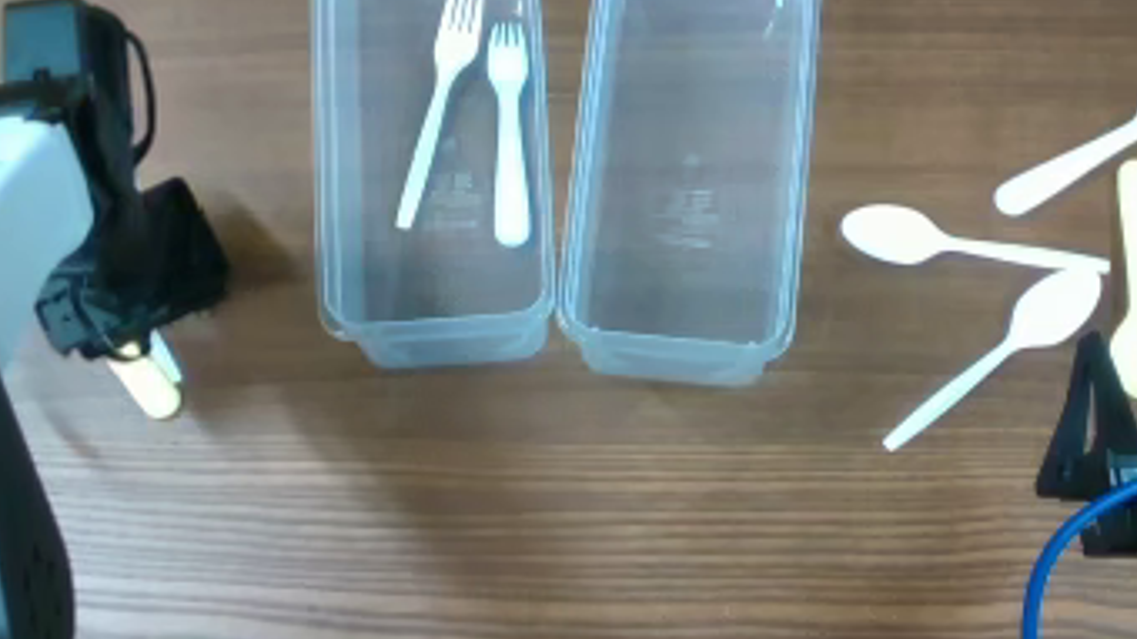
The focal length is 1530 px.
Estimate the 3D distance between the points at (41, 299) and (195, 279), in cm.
8.2
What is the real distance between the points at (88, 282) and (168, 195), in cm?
8.9
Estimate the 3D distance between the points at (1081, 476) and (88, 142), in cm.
46.5
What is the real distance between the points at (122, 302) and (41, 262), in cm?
20.0
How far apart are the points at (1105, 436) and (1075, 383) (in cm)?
5.4
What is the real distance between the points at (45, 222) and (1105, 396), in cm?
46.5
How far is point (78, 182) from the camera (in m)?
0.646
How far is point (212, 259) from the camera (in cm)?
83.5
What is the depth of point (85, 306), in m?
0.823
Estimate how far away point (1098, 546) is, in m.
0.709
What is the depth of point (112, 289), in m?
0.786
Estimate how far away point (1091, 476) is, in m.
0.681
